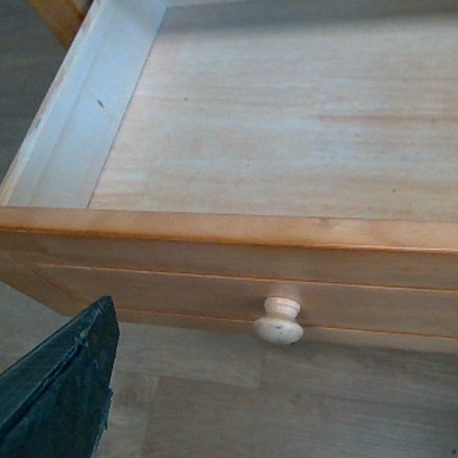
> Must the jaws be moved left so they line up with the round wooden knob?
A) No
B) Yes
B)
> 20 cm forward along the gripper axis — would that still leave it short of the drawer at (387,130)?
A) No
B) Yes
B)
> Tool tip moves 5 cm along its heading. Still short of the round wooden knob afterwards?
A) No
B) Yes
B)
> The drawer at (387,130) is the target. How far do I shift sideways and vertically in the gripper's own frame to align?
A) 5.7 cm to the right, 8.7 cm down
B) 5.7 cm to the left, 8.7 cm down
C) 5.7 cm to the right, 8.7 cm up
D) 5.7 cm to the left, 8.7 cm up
A)
